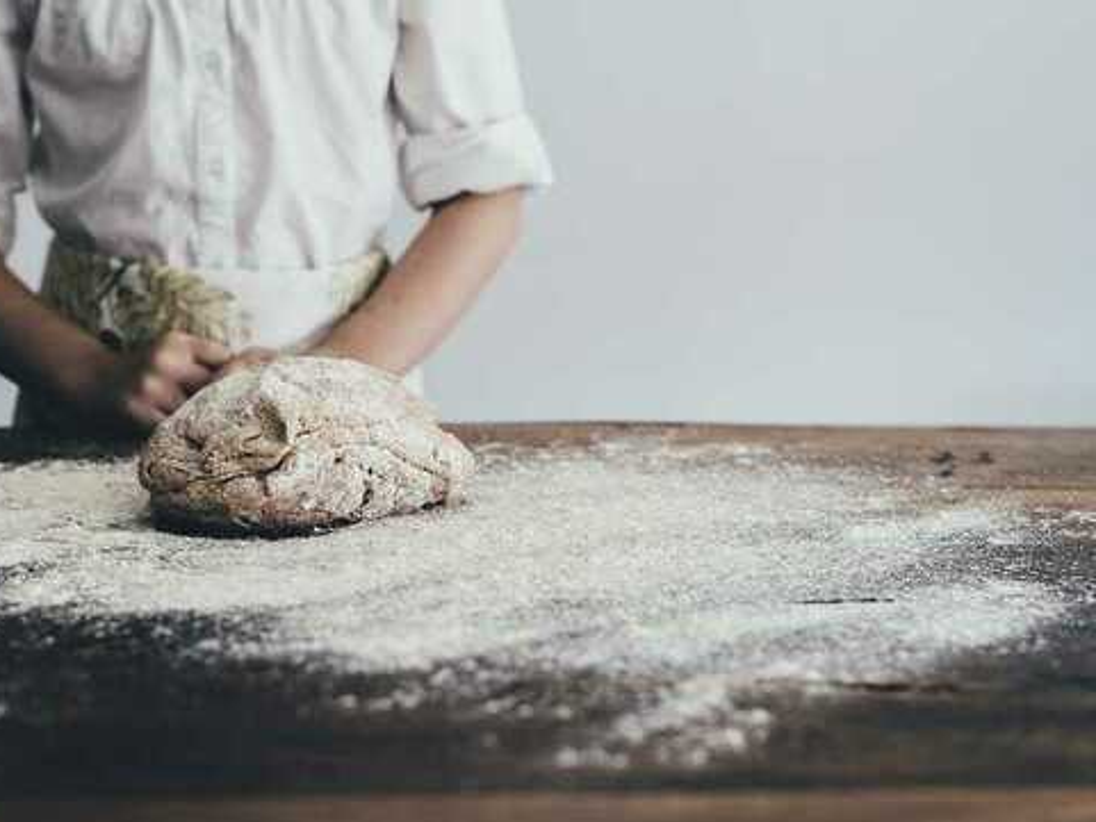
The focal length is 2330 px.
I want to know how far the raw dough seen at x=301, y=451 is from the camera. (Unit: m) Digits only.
1.65
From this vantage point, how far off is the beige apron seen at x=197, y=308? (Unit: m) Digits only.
2.10
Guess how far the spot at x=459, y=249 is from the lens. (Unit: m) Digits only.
2.15
